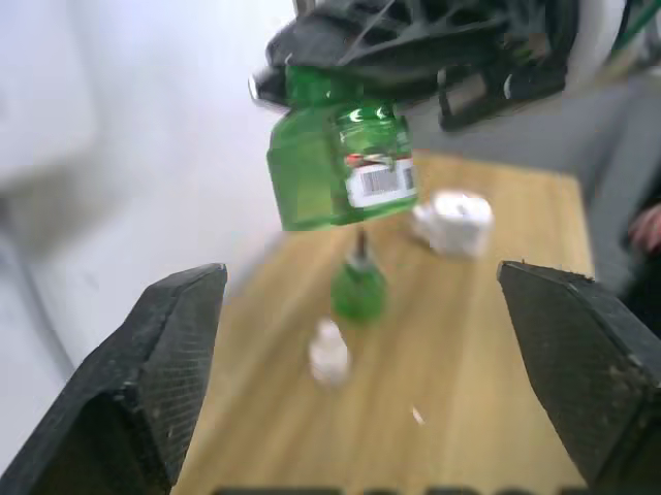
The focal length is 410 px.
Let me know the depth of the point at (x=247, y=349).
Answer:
0.30 metres
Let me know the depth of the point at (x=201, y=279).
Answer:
0.08 metres
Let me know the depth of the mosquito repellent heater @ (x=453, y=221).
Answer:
0.38 metres
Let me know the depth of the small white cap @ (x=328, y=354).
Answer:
0.29 metres
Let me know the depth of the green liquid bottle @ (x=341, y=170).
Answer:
0.10 metres
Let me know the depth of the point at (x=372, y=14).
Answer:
0.11 metres
